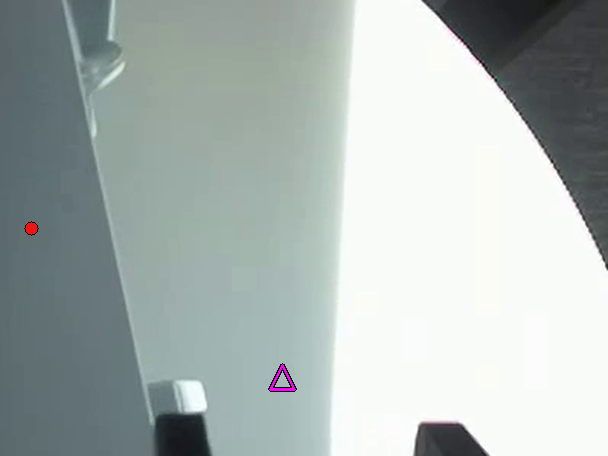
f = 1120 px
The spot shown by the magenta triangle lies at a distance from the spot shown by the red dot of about 46.2 cm.
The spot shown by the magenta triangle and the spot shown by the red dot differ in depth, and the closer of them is the spot shown by the red dot.
